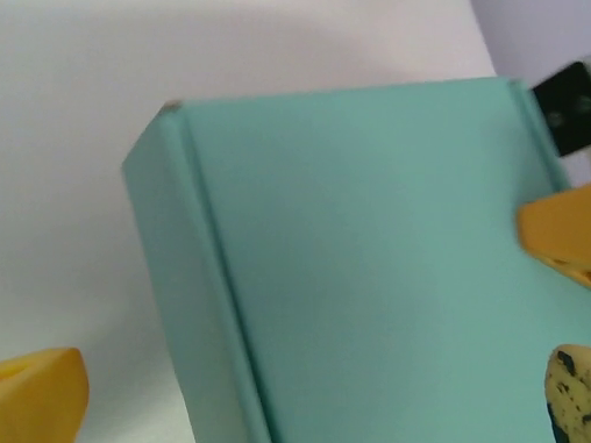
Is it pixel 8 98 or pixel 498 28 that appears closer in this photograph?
pixel 8 98

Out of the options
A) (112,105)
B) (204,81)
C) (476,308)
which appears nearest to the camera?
(476,308)

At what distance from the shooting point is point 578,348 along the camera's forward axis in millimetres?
86

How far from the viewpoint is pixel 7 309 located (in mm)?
140

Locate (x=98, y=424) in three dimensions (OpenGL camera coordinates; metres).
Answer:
(-0.063, -0.065, -0.150)

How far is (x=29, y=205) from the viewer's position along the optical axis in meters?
0.151

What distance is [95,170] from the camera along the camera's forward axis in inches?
6.70

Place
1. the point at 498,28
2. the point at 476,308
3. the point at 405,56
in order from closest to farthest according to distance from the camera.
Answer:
the point at 476,308 < the point at 405,56 < the point at 498,28

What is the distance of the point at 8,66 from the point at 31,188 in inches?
1.73

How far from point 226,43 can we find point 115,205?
0.374 ft

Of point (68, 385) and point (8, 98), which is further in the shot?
point (8, 98)

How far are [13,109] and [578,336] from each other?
208 millimetres

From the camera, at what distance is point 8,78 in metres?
0.155

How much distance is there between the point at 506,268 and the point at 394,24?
32.9 centimetres

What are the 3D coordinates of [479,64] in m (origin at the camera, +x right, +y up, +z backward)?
(0.241, 0.205, -0.578)

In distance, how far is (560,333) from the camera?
151 millimetres

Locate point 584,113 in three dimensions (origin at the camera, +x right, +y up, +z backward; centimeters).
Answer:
(13.9, 5.2, -21.1)

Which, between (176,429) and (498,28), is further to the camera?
(498,28)

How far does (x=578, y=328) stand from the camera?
156 millimetres

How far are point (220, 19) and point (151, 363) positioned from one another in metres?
0.175

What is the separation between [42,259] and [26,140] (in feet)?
0.135

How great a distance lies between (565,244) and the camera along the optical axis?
0.151 meters

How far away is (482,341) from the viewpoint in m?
0.130
